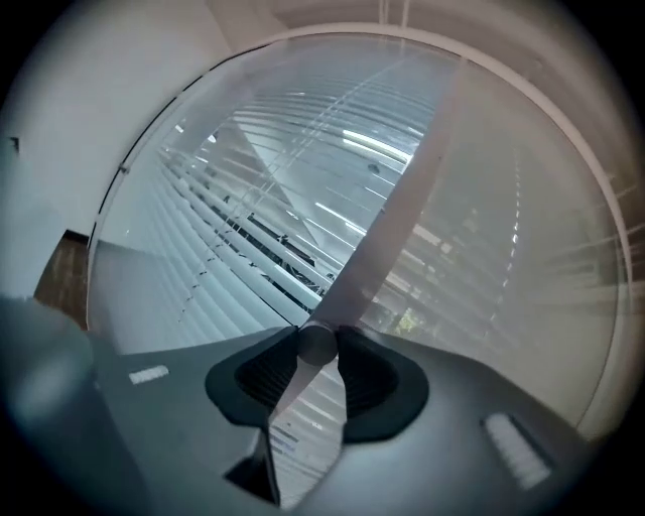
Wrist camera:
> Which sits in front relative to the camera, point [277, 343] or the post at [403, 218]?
point [277, 343]
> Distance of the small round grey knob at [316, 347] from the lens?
9.7 cm
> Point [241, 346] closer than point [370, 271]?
yep
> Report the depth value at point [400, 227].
10.9 cm
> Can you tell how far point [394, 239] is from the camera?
10.9 cm
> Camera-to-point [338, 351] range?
9.4 cm
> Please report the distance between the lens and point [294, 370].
9.5 cm
